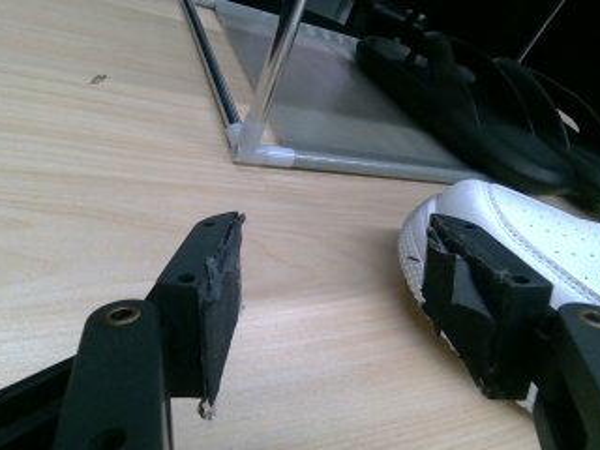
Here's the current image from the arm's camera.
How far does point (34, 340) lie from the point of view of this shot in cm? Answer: 13
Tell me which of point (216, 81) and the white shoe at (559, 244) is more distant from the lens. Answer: point (216, 81)
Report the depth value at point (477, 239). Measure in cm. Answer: 9
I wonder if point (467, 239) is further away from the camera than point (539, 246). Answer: no
